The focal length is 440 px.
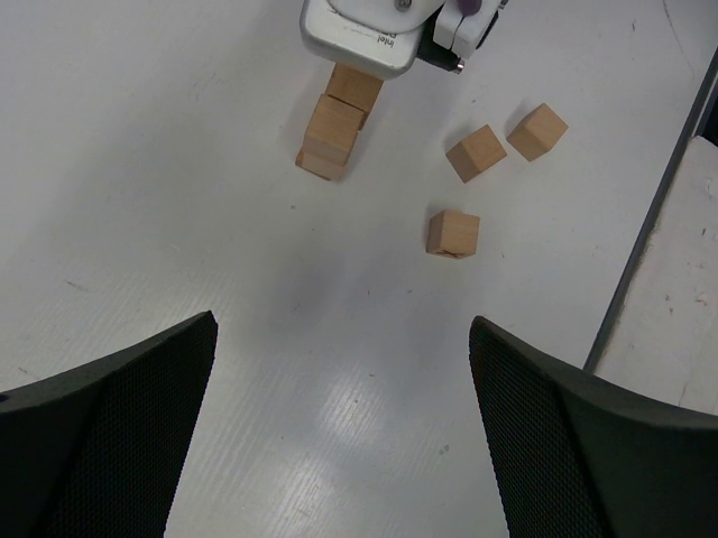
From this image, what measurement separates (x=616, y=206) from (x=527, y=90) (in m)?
0.134

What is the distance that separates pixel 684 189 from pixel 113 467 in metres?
0.499

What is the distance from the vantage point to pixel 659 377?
385mm

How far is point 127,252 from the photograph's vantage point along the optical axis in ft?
1.020

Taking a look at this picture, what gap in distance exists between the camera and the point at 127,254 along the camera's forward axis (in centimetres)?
31.1

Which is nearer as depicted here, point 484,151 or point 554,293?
point 484,151

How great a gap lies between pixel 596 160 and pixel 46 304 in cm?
46.1

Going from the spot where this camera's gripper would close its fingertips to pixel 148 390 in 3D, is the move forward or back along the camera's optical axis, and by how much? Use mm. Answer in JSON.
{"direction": "back", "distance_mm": 46}

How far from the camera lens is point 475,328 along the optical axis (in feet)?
0.470

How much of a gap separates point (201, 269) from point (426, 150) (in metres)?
0.204

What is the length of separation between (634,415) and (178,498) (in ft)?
1.037

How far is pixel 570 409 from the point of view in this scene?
0.252 ft

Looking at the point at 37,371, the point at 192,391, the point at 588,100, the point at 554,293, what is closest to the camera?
the point at 192,391

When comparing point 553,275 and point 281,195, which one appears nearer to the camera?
point 281,195

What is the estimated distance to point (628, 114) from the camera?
16.22 inches

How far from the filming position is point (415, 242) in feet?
1.166

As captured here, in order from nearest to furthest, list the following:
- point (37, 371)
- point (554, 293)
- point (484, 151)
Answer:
point (37, 371) < point (484, 151) < point (554, 293)

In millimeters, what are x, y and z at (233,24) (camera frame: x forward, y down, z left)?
(343, -196, 97)

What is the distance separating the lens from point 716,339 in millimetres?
404

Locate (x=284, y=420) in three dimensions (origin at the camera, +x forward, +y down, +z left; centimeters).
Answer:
(32.1, 10.9, 5.3)

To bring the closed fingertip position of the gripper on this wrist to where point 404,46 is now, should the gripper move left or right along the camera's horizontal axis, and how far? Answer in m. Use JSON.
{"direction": "right", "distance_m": 0.022}

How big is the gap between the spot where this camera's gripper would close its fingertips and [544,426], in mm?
77

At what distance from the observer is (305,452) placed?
1.055 ft

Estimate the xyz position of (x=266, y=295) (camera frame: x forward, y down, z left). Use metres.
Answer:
(0.327, 0.018, 0.068)

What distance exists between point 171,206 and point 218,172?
0.141ft

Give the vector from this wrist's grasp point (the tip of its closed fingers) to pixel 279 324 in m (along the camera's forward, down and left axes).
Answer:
(0.178, 0.022, 0.052)

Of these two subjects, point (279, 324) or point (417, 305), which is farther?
point (417, 305)
